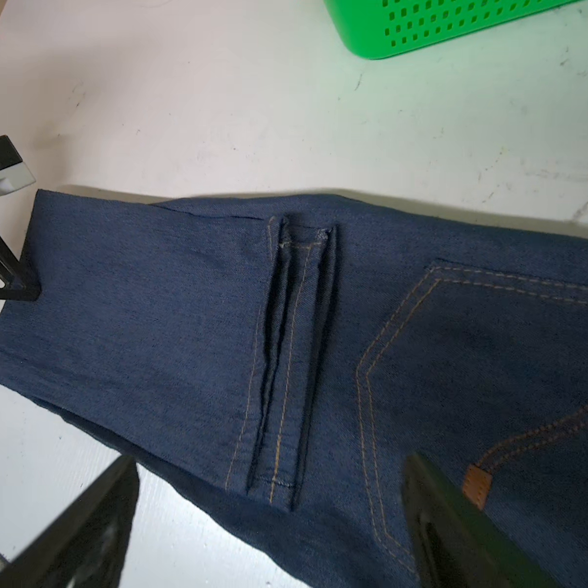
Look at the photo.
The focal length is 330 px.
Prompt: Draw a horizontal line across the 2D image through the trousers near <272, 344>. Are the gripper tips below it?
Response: yes

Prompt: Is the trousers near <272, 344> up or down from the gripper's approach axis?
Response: down

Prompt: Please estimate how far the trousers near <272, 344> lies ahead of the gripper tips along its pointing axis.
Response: ~117 mm

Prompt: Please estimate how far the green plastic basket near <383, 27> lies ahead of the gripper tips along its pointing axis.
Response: ~211 mm

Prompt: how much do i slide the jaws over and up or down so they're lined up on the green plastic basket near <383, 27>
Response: right: 81 mm / up: 133 mm

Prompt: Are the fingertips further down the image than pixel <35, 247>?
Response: yes

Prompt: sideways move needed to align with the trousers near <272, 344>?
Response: right: 5 mm

